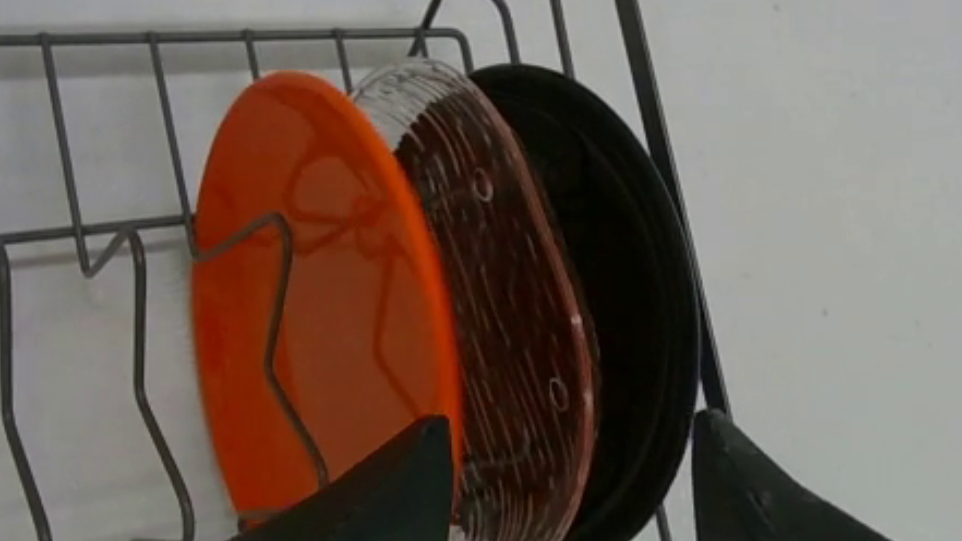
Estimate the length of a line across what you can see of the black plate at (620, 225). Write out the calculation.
Actual size ~ 12.1 cm
Opposite edges: (568, 79), (635, 532)
Apparent size = sqrt((635 - 568)**2 + (532 - 79)**2) = 458 px
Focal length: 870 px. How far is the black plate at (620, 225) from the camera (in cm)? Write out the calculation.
Depth = focal length * actual size / apparent size = 870 * 12.1 / 458 = 23.0 cm
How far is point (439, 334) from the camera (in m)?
0.18
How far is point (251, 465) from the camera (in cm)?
26.3
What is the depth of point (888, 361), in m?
0.43
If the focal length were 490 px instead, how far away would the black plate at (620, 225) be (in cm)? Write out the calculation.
Depth = focal length * actual size / apparent size = 490 * 12.1 / 458 = 12.9 cm
